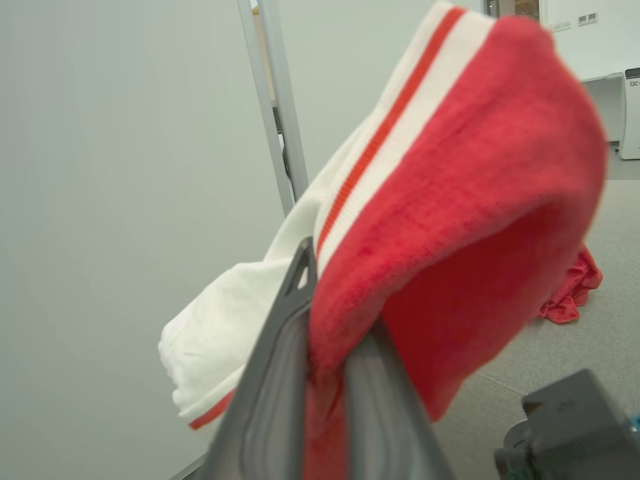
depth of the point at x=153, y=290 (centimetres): 57.2
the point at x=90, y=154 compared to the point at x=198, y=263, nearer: point at x=90, y=154
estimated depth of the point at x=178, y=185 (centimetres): 57.6
